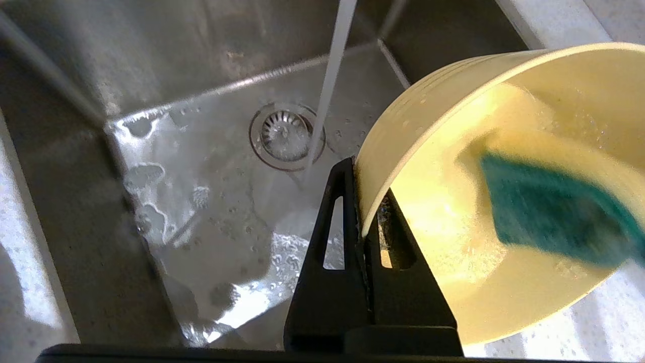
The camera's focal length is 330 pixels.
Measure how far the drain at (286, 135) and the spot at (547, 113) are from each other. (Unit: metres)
0.395 metres
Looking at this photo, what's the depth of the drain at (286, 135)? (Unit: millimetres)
505 millimetres
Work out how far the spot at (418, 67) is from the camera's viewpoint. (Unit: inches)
21.0 inches
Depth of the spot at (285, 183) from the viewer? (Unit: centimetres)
48.4 centimetres
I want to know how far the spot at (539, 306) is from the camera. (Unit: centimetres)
15.3 centimetres
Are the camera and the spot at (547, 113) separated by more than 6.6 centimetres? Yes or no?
yes
